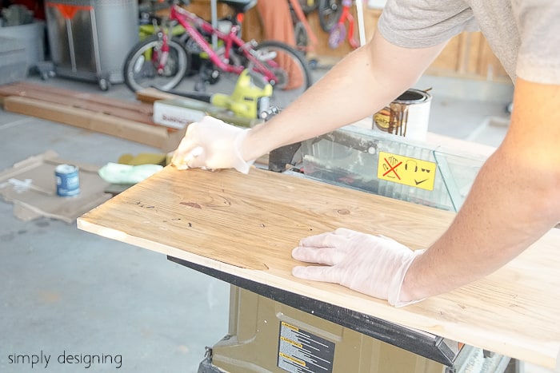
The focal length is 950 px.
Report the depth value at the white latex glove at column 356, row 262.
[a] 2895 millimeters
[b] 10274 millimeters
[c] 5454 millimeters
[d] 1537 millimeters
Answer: d
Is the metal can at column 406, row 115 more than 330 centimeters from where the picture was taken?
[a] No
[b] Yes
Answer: a
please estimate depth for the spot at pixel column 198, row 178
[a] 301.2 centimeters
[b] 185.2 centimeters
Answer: b
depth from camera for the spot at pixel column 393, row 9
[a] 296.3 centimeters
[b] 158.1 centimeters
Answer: b
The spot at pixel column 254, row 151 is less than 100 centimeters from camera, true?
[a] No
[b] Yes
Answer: a
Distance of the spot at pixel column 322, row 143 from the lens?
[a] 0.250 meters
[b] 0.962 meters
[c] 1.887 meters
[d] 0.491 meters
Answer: c
